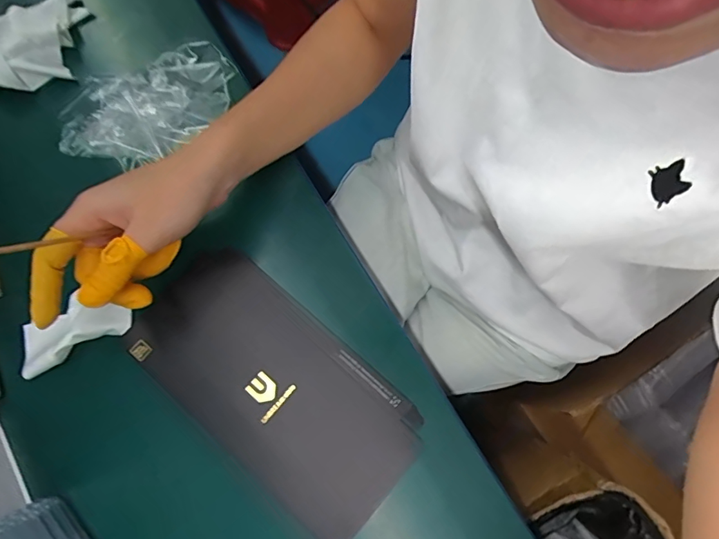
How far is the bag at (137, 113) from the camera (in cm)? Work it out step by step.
Endpoints: (60, 137), (237, 74)
Physical size: about 16.5 cm
Size in the image = sqrt((237 - 60)^2 + (137 - 74)^2) = 188 px
Focal length: about 470 px
Distance from the camera = focal length * physical size / size in the image = 470 * 16.5 / 188 = 41.2 cm
